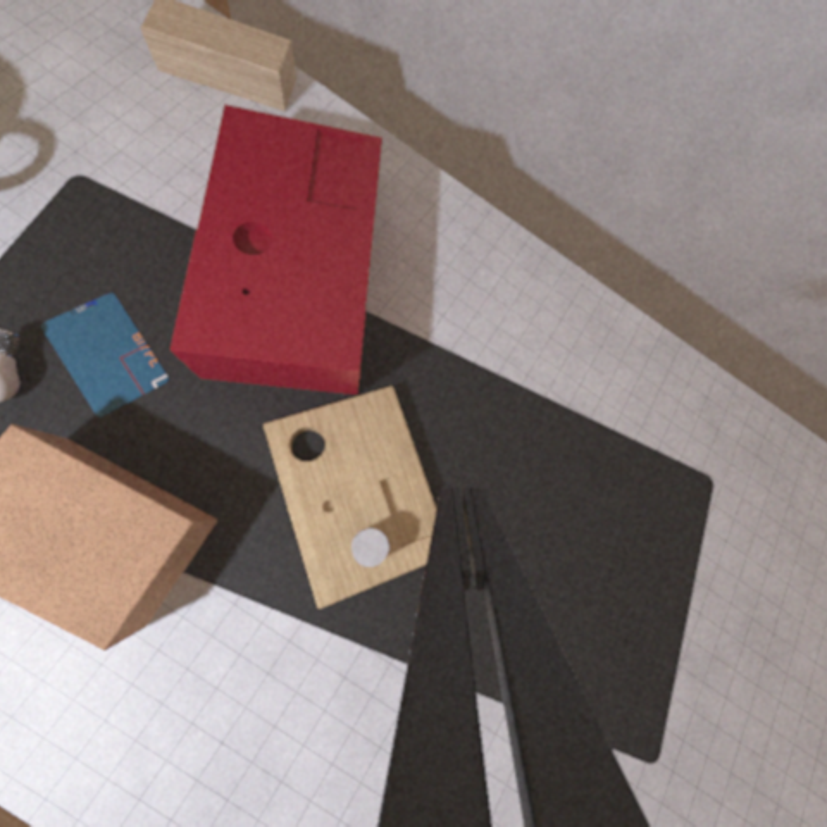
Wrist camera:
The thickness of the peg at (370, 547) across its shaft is 1 inch.
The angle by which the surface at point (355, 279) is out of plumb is 90°.
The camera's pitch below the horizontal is 74°.
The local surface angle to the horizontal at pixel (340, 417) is 0°.
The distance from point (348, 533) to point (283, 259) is 8 inches.
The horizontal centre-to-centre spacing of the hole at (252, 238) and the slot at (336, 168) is 3 inches.
